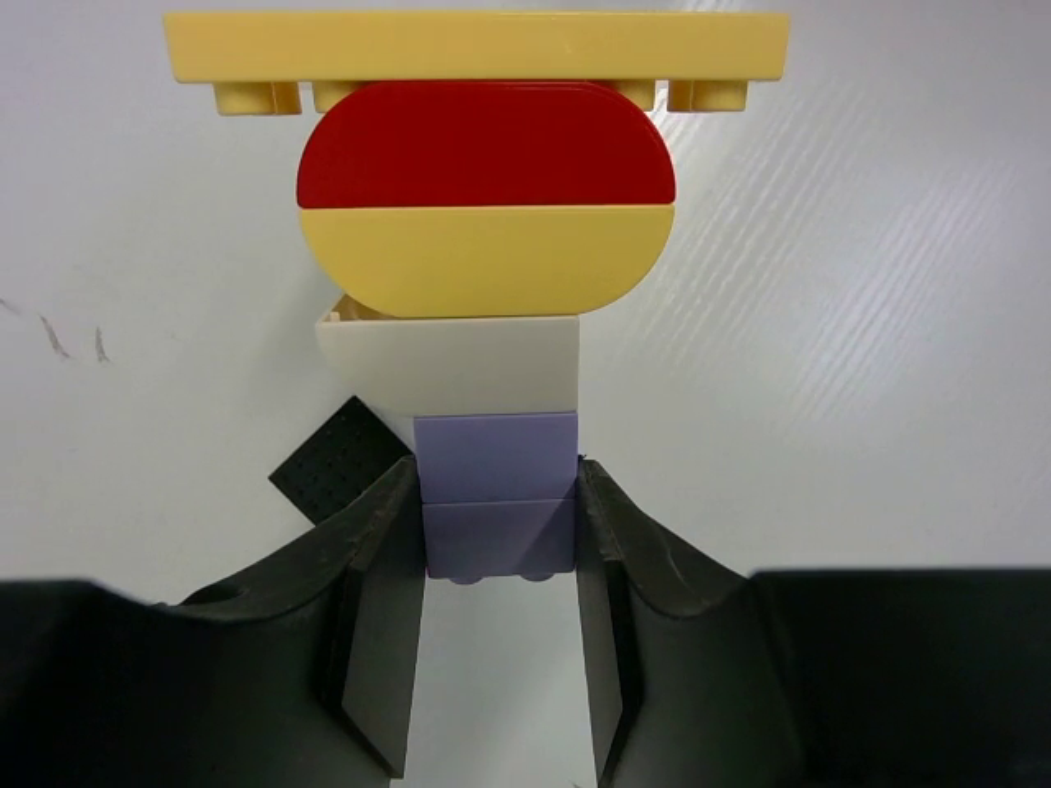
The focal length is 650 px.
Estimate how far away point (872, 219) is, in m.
0.247
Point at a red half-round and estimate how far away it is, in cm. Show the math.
Location: (403, 143)
Edge pixels: (305, 145), (661, 141)
Span in the image = √((661 - 305)² + (145 - 141)²) = 356 px
Actual span ≈ 5.8 cm
Depth = focal length · actual span / span in the image = 650 · 5.8 / 356 = 10.6 cm
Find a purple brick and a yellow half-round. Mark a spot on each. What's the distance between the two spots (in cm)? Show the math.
Purple brick: at (472, 458), depth ≈ 12.8 cm
Yellow half-round: at (498, 261), depth ≈ 11.1 cm
Difference in the image plane ≈ 3.6 cm
Depth difference = 12.8 - 11.1 = 1.7 cm
Distance = √(difference in the image plane² + depth difference²) = √(3.6² + 1.7²) = 4.0 cm
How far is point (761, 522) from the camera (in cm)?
25.9
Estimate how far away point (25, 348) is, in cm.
24.5
